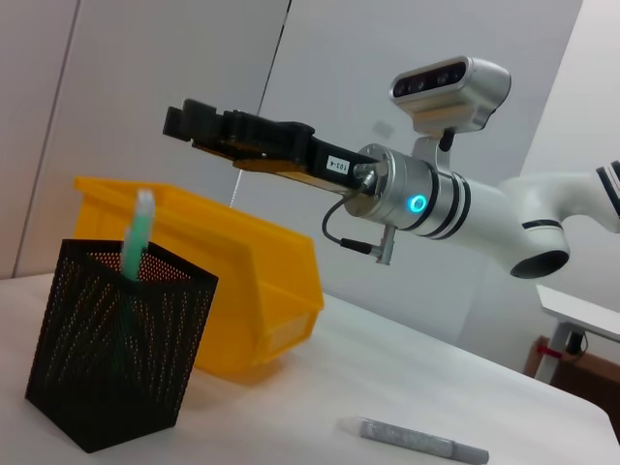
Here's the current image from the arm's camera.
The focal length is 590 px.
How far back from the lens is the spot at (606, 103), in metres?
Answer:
I'd estimate 2.296 m.
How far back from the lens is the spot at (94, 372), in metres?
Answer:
I'd estimate 0.341 m.
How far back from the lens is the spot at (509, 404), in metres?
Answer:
I'd estimate 0.650 m.
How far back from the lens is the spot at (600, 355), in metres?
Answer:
I'd estimate 2.483 m.
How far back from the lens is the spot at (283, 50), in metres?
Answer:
I'd estimate 0.890 m.
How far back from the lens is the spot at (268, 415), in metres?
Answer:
I'd estimate 0.456 m.
